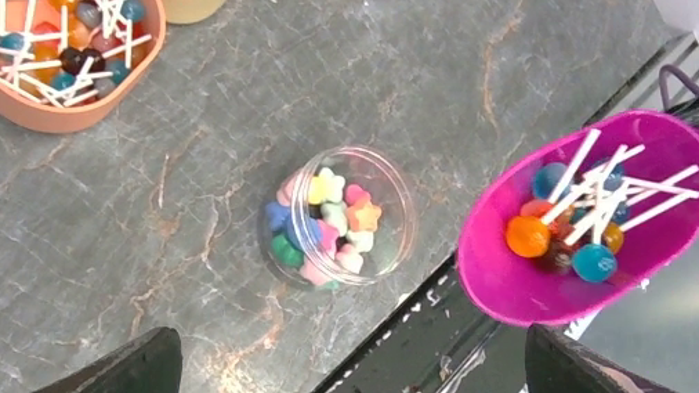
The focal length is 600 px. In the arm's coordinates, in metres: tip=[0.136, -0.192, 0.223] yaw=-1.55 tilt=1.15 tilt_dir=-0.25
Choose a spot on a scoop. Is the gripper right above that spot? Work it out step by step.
Scoop: at (525, 295)
Where the gripper would land: (154, 362)
Offset right in the image ≈ 0.072 m
Offset up in the image ≈ 0.016 m
Image right, in the arm's axes = (cos(yaw), sin(yaw)) = (cos(-1.55), sin(-1.55)) = (0.021, -1.000)
Image up, in the arm's axes = (-sin(yaw), cos(yaw)) = (1.000, 0.021)
Move = offset right · image right + offset up · image up = 0.072 · (0.021, -1.000) + 0.016 · (1.000, 0.021) = (0.018, -0.072) m
Goal = tip + move = (0.136, -0.192) + (0.018, -0.072) = (0.154, -0.264) m
Distance to move = √(0.018² + (-0.072)²) = 0.074 m
Lined up (within 0.02 m)? 0.074 ≥ 0.02, so no
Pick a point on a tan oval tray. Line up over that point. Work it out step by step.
Tan oval tray: at (44, 118)
Where the gripper would land: (154, 362)
Offset right in the image ≈ -0.068 m
Offset up in the image ≈ 0.117 m
Image right, in the arm's axes = (cos(yaw), sin(yaw)) = (cos(-1.55), sin(-1.55)) = (0.021, -1.000)
Image up, in the arm's axes = (-sin(yaw), cos(yaw)) = (1.000, 0.021)
Move = offset right · image right + offset up · image up = -0.068 · (0.021, -1.000) + 0.117 · (1.000, 0.021) = (0.116, 0.070) m
Goal = tip + move = (0.136, -0.192) + (0.116, 0.070) = (0.252, -0.122) m
Distance to move = √(0.116² + 0.070²) = 0.135 m
Lined up before moving (within 0.02 m)? 0.135 ≥ 0.02, so no
